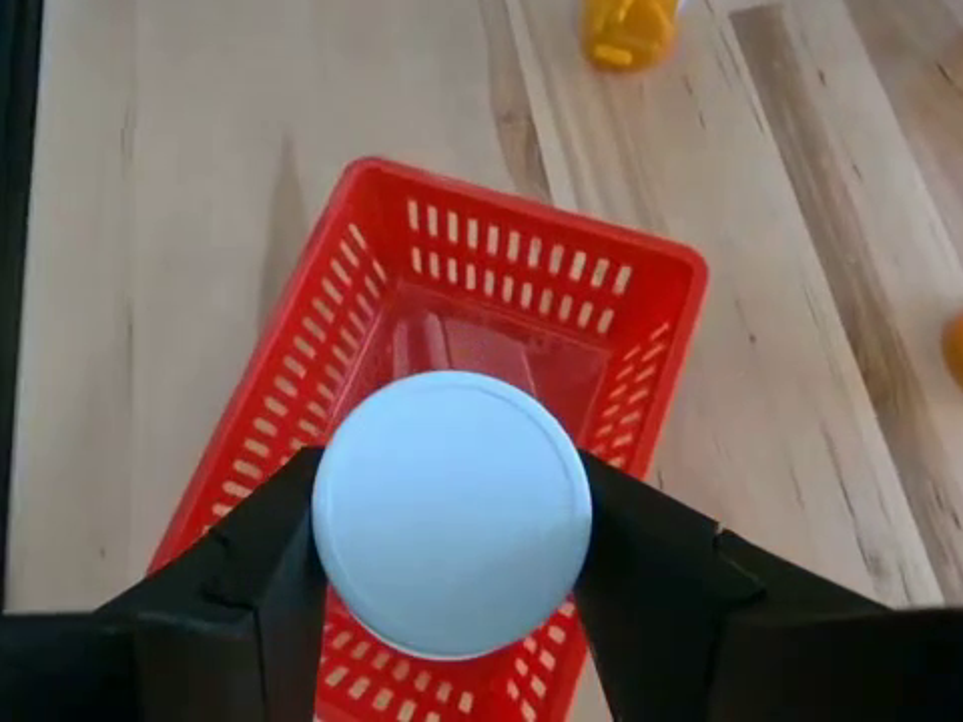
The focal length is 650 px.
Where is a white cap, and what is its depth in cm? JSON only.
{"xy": [454, 512], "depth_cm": 8.2}
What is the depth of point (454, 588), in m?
0.079
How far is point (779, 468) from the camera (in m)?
0.214
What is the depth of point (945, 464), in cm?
20.7
